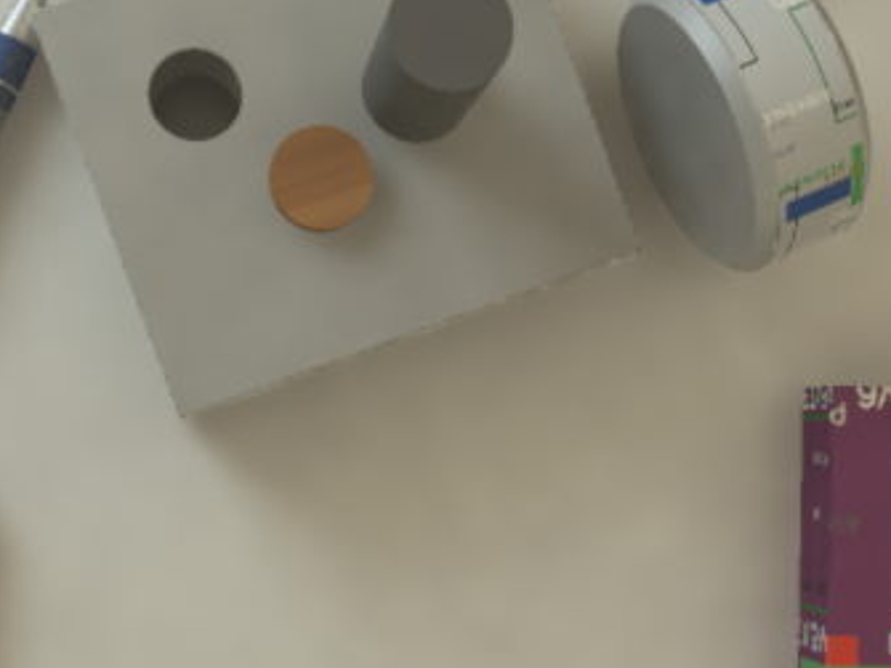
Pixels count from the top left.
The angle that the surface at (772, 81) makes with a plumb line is 88 deg.
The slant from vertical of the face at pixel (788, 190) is 52 deg.
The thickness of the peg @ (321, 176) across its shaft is 2.7 cm.
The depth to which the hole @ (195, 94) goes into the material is 2.9 cm.
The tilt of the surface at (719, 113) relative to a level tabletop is 89 deg.
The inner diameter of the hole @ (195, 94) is 2.5 cm.
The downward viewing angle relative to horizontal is 80 deg.
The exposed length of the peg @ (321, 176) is 0.6 cm.
